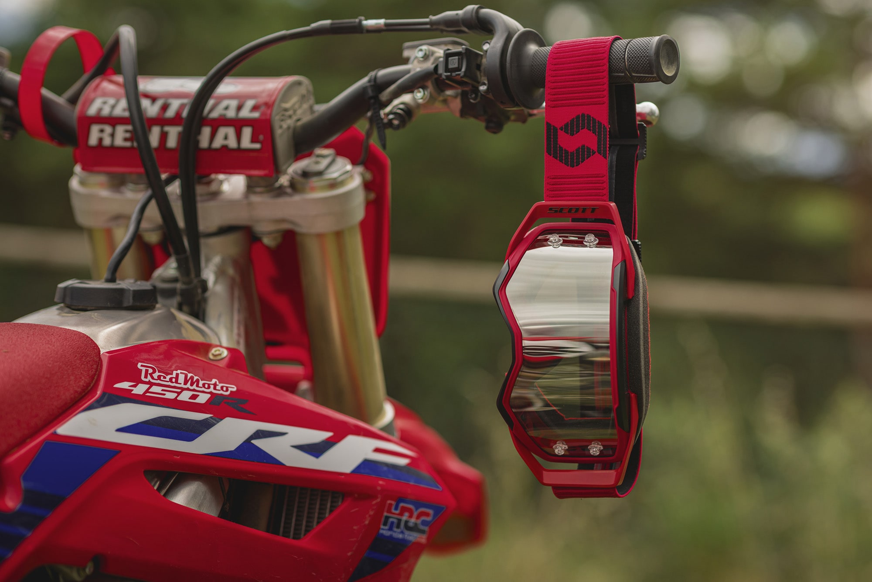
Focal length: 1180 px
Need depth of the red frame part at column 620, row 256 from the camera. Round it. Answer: The depth is 0.82 m.
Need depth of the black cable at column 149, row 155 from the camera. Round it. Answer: The depth is 0.96 m.
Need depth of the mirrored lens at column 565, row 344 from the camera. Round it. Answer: The depth is 0.81 m.
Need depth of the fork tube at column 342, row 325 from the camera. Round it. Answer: The depth is 1.05 m.
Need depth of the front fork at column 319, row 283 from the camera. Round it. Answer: The depth is 1.03 m.
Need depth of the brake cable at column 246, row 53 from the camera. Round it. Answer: The depth is 0.98 m.
